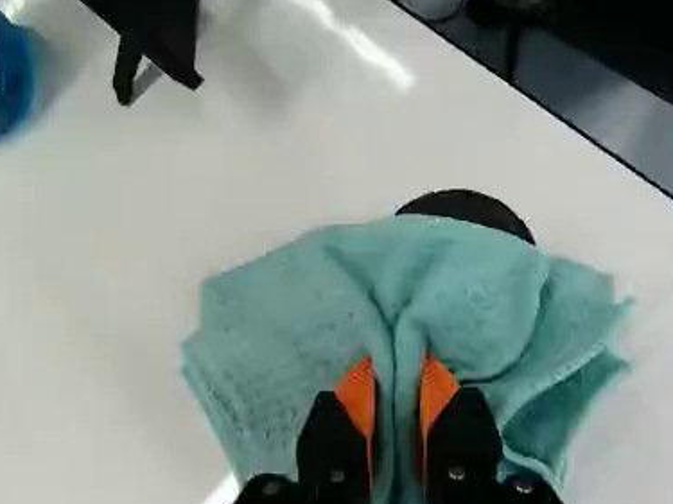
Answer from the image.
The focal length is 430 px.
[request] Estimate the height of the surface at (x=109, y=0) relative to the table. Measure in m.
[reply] approximately 0.093m
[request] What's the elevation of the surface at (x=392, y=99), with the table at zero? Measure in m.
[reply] approximately 0.000m
